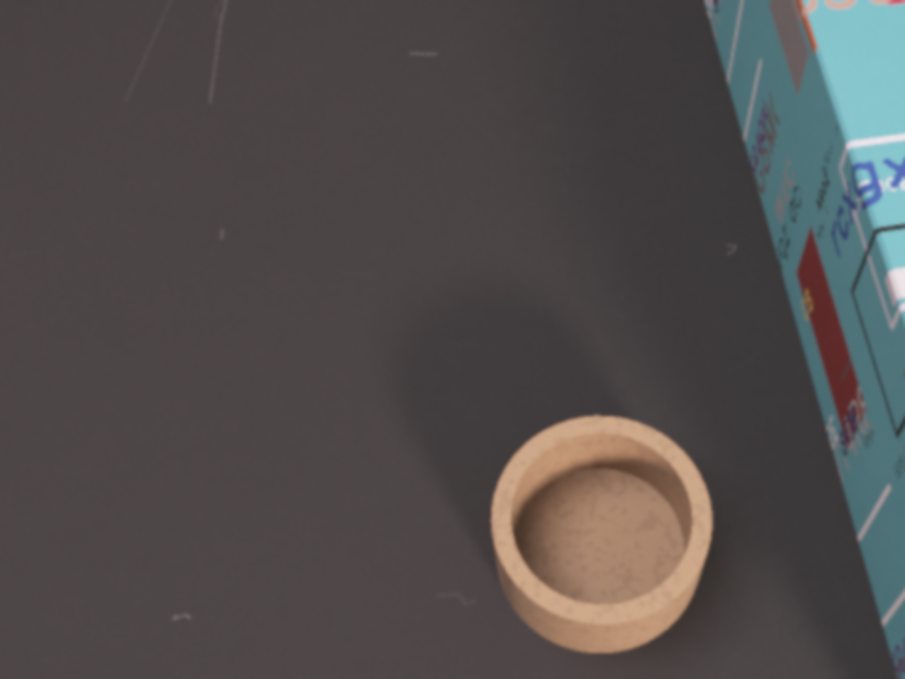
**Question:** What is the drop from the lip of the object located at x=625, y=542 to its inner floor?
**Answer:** approximately 20 mm

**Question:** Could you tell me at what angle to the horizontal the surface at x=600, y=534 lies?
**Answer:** approximately 0 degrees

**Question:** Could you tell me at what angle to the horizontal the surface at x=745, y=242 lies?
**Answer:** approximately 0 degrees

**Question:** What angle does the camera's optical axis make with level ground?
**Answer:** approximately 62 degrees

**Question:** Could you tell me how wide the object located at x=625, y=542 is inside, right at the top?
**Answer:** approximately 40 mm

